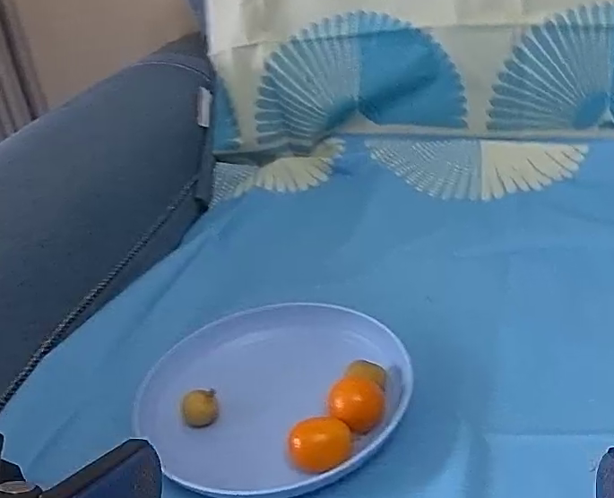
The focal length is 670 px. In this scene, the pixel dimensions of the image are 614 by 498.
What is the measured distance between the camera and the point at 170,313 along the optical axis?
598mm

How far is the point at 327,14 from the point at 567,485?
60.6 cm

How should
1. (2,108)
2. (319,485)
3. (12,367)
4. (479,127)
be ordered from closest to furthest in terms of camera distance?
1. (319,485)
2. (12,367)
3. (479,127)
4. (2,108)

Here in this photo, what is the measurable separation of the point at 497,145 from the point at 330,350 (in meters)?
0.369

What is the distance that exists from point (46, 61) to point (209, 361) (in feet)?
2.942

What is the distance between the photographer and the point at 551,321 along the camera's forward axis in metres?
0.490

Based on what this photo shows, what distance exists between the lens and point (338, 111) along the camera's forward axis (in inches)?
31.67

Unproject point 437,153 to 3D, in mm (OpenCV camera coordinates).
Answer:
(148, -111, 756)

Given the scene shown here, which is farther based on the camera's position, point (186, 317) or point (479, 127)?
point (479, 127)

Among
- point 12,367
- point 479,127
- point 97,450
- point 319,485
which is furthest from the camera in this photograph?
point 479,127

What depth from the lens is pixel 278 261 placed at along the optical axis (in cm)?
64.8

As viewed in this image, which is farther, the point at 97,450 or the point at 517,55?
the point at 517,55

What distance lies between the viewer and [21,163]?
1.994 ft

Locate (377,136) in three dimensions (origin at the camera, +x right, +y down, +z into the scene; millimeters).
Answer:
(84, -137, 803)

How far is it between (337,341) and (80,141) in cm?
35.4

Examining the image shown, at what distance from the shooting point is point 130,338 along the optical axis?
56.9cm

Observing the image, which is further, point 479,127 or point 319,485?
point 479,127

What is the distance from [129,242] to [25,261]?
149 mm

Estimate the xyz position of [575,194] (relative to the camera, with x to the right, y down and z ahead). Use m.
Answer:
(0.269, -0.058, 0.640)

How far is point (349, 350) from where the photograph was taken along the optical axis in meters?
0.498

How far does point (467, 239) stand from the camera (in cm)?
61.5

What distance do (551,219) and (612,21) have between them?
0.266 metres

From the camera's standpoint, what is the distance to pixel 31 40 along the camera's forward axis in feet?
3.799
